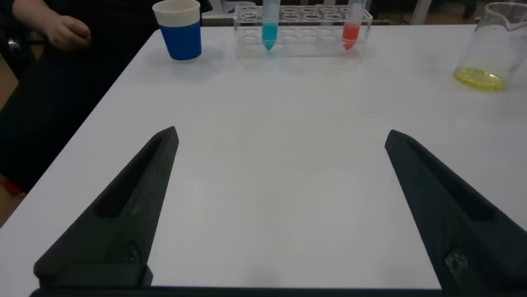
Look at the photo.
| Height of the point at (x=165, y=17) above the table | 8.3cm |
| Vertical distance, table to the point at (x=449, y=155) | 0.0cm |
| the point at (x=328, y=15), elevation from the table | 5.8cm |
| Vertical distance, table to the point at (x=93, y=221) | 16.2cm |
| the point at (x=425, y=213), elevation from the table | 14.4cm |
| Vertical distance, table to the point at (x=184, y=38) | 4.8cm |
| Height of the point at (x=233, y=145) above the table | 0.0cm |
